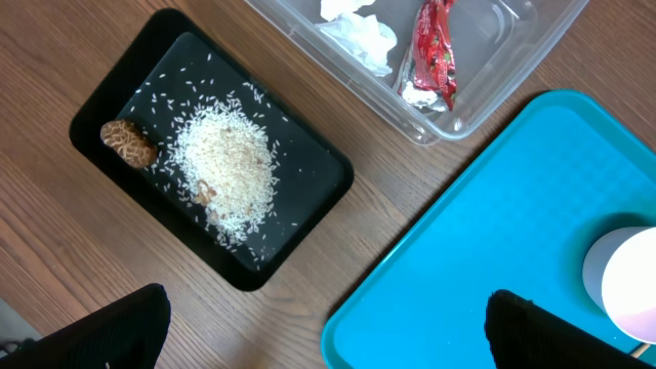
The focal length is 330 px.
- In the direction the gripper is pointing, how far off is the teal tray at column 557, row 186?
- 264 millimeters from the fingertips.
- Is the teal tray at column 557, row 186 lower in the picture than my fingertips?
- No.
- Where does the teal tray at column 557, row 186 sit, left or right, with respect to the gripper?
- Right.
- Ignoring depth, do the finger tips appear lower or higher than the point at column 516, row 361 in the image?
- The finger tips are higher in the image.
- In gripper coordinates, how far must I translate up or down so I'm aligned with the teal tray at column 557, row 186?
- It's 91 millimeters down in the gripper's frame.
